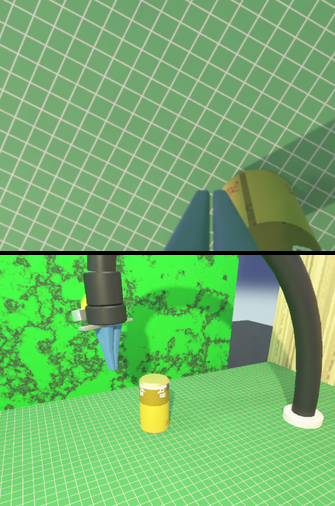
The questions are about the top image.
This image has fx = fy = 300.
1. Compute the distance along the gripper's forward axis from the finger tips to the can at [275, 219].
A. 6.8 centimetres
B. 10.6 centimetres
A
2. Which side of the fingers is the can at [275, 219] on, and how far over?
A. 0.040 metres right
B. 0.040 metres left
A
